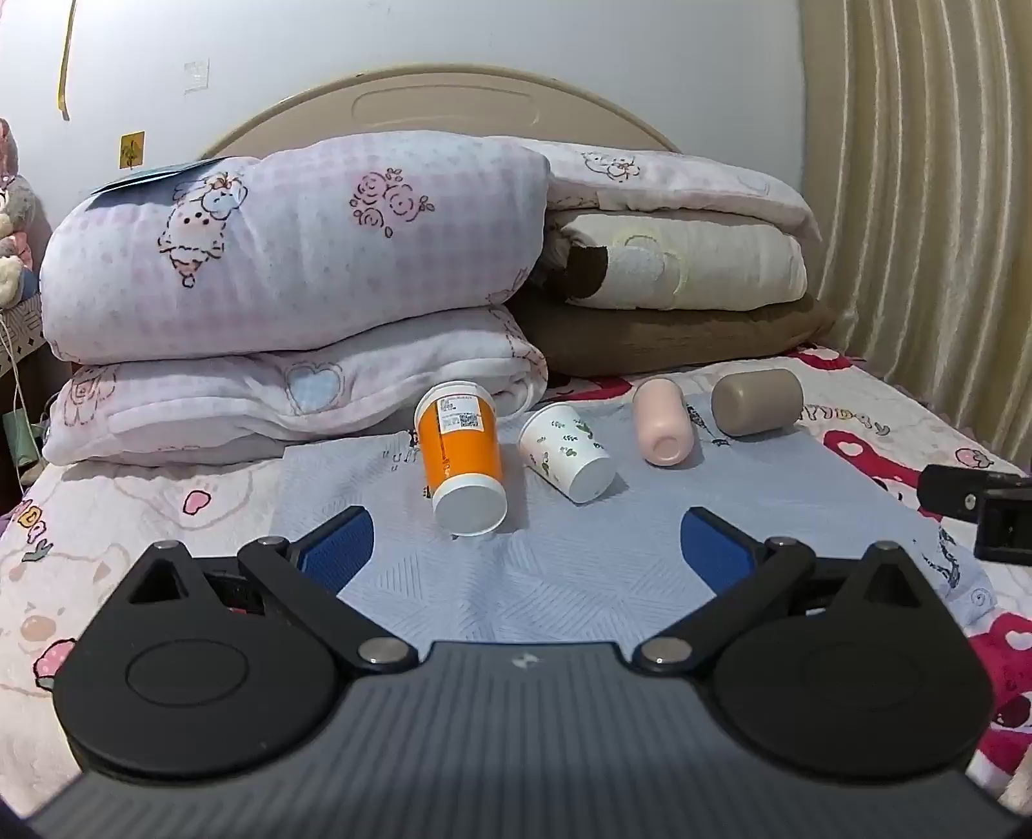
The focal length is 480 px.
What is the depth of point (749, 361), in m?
0.800
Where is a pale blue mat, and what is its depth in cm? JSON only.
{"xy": [549, 581], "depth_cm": 35.2}
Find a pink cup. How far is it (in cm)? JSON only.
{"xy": [660, 421], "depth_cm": 48.4}
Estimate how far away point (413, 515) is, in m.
0.420
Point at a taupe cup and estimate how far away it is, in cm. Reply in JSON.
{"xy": [756, 402], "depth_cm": 51.8}
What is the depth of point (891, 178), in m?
0.888
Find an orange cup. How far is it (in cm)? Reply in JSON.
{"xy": [462, 455], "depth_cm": 39.4}
